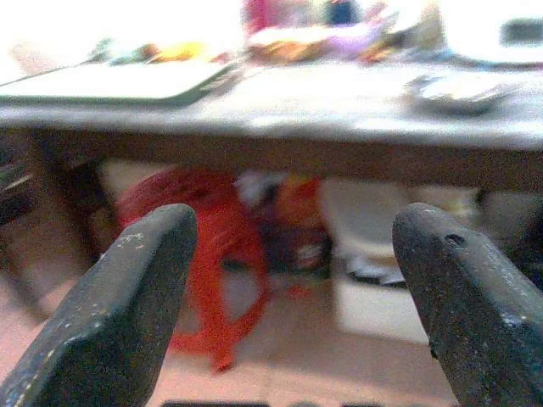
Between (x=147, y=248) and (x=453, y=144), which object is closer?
(x=147, y=248)

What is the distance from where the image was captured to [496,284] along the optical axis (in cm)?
6.3

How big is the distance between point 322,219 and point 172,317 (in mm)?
897

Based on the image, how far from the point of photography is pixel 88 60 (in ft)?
2.441

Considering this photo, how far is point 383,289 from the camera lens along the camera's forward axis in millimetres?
808

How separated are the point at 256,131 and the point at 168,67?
0.364 meters

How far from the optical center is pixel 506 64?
2.174 feet

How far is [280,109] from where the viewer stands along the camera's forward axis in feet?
1.580

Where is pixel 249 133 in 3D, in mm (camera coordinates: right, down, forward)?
(-32, -85, 432)

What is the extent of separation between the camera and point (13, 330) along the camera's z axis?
37.50 inches

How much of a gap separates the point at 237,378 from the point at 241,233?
367mm

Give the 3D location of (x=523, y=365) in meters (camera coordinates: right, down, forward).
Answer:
(0.040, 0.026, 0.055)

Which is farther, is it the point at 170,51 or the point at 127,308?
the point at 170,51

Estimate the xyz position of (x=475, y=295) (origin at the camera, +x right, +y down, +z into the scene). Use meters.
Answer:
(0.037, 0.017, 0.064)

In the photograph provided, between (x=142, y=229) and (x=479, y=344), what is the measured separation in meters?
0.071

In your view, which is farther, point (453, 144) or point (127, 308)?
point (453, 144)

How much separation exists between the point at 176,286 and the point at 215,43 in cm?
85.8

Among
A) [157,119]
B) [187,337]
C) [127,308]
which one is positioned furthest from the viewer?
[187,337]

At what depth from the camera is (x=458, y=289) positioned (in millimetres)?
70

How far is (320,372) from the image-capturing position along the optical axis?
85.9cm

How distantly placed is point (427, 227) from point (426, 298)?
17mm

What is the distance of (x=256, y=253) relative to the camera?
890 mm

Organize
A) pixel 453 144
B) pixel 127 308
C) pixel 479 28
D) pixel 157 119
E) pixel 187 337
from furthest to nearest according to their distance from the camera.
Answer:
pixel 187 337, pixel 479 28, pixel 157 119, pixel 453 144, pixel 127 308
